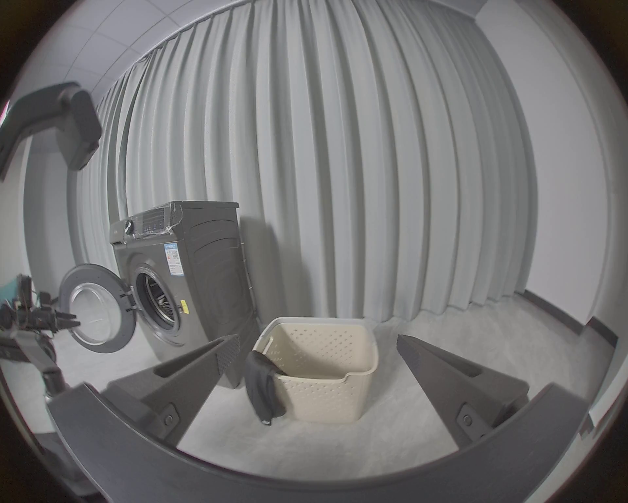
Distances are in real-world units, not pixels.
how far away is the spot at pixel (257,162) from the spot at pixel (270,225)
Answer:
approximately 39.8 centimeters
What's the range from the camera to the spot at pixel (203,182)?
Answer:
approximately 98.6 centimeters
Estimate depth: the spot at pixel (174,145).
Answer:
approximately 89.5 centimeters
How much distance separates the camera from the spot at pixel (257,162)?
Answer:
approximately 93.8 centimeters
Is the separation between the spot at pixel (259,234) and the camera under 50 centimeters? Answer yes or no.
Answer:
no
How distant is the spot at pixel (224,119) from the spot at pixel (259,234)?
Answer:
approximately 82.2 centimeters
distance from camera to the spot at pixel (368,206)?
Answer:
approximately 92.7 centimeters
